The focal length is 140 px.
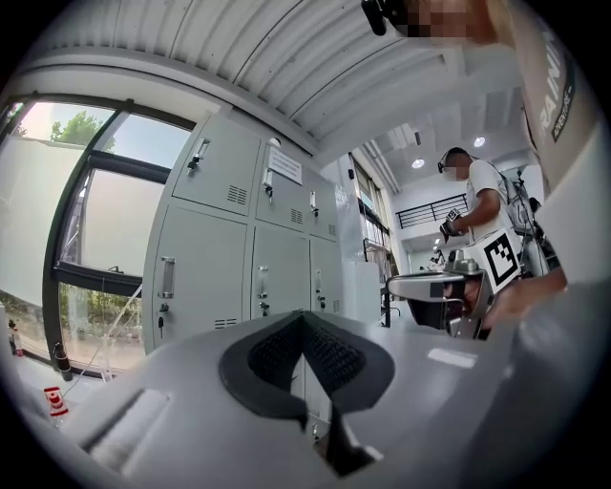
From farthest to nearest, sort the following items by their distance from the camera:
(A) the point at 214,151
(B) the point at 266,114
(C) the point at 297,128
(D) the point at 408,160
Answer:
(D) the point at 408,160
(C) the point at 297,128
(B) the point at 266,114
(A) the point at 214,151

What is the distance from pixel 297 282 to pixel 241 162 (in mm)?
548

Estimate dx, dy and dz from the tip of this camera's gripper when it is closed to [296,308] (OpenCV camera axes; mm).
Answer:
(-39, 219, 458)

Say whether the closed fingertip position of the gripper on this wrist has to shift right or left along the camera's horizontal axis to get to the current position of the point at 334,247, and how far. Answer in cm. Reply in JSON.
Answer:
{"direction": "right", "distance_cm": 17.8}

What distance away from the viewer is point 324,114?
1389 mm

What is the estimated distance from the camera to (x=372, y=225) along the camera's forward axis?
13.911 feet

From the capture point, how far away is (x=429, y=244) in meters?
5.36

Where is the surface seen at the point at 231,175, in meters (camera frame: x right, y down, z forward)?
(-0.270, -0.251, 0.477)

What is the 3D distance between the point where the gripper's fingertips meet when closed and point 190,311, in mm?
402

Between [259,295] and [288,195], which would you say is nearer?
[259,295]

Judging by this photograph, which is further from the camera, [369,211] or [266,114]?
[369,211]

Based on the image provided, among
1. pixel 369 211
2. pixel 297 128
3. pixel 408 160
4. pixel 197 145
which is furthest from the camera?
pixel 408 160

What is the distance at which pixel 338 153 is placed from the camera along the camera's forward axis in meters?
1.71

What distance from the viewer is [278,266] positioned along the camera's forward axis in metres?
0.55

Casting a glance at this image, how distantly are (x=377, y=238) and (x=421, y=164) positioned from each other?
15.838ft

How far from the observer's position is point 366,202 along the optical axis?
4.31m

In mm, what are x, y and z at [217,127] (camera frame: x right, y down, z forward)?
(-360, -478, 449)

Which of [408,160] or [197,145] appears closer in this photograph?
[197,145]

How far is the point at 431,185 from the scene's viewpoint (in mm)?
5281

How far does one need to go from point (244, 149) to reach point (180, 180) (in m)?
0.31

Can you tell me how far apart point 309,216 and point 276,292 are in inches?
16.75

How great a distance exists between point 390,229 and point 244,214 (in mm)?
6409

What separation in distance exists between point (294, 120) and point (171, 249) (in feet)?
6.39

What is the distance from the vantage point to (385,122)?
1171 millimetres

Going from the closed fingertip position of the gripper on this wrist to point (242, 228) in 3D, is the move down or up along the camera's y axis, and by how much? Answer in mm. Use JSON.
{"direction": "up", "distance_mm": 101}

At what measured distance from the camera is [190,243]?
351 millimetres

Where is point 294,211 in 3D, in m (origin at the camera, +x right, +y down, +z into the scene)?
(-0.045, -0.149, 0.679)
